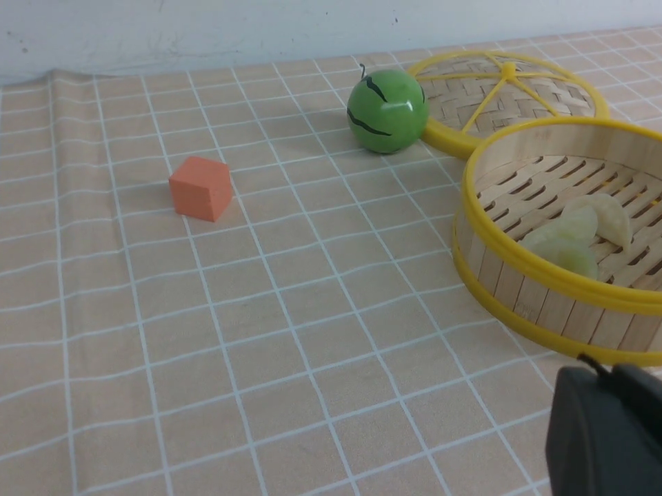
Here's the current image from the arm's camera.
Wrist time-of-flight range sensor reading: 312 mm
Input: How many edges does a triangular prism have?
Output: A triangular prism has nine edges.
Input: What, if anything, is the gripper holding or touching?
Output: The gripper does not appear to be holding anything.
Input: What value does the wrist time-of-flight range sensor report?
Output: 312 mm
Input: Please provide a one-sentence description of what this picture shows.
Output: A tiled surface holds a small reddish cube, a green ball with dark stripes, and a yellow-rimmed round basket containing pale green and whitish items, with a woven, yellow-rimmed lid behind it and part of a dark gripper in the lower right corner.
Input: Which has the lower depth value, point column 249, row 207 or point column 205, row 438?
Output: point column 205, row 438
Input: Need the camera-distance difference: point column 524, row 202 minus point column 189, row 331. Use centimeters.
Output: 7.6 cm
